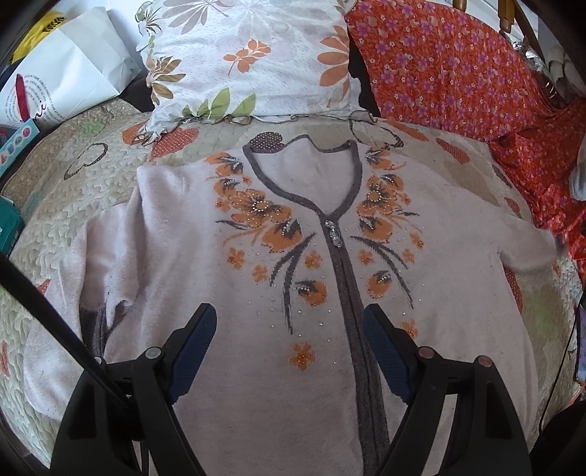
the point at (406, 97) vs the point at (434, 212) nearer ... point at (434, 212)
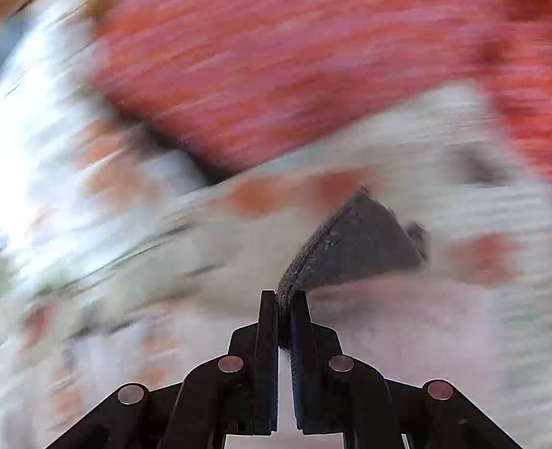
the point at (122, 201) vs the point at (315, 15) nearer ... point at (315, 15)
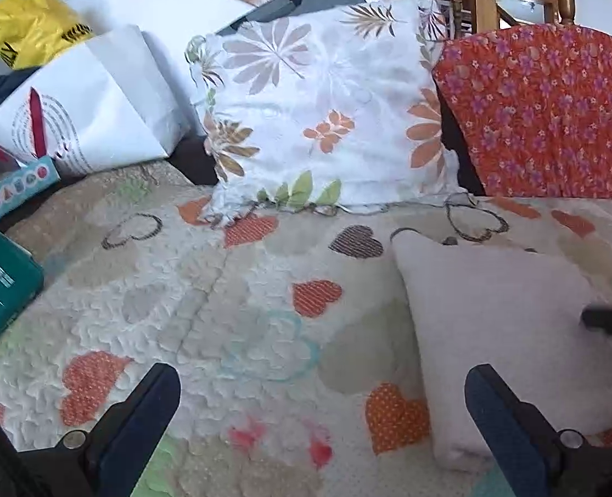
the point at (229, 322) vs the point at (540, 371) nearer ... point at (540, 371)
